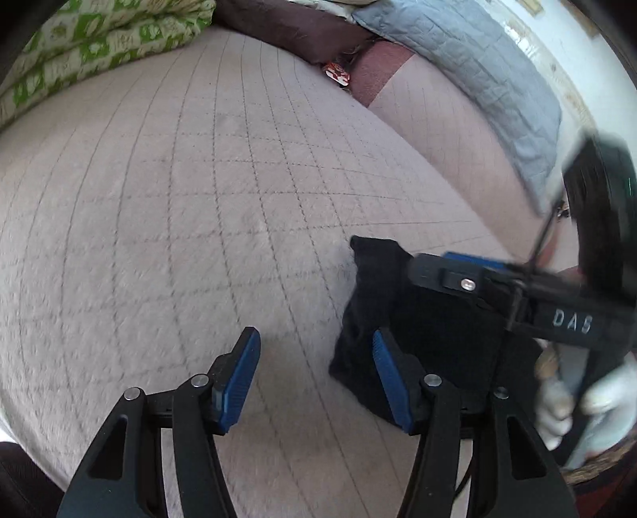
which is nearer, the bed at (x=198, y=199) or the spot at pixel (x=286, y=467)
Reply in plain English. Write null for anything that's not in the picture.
It looks like the spot at pixel (x=286, y=467) is nearer.
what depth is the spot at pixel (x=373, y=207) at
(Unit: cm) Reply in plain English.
Estimated at 24.0 cm.
